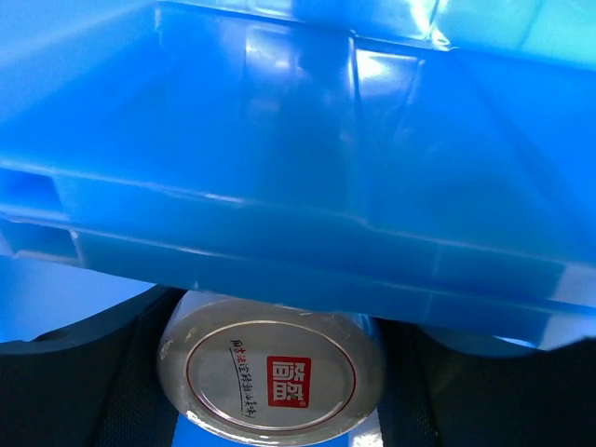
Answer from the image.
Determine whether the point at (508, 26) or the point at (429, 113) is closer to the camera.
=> the point at (429, 113)
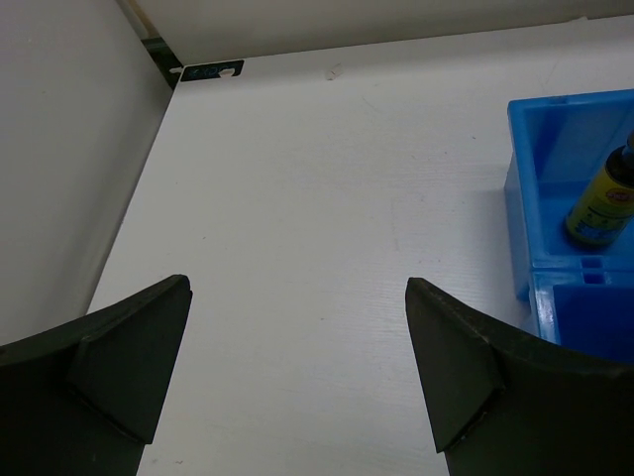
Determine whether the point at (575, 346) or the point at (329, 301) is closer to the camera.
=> the point at (575, 346)
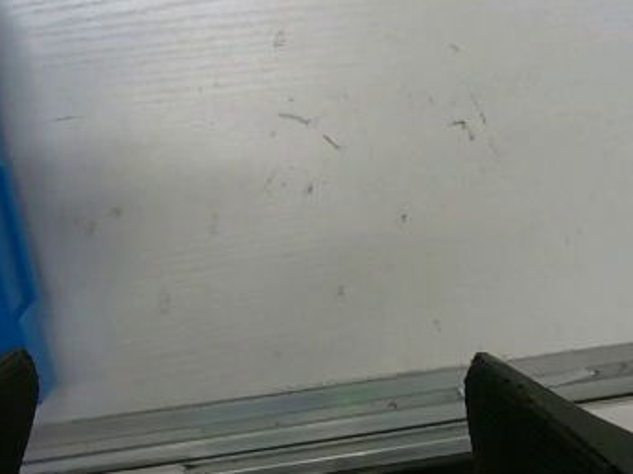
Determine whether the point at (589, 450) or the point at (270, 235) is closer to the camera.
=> the point at (589, 450)
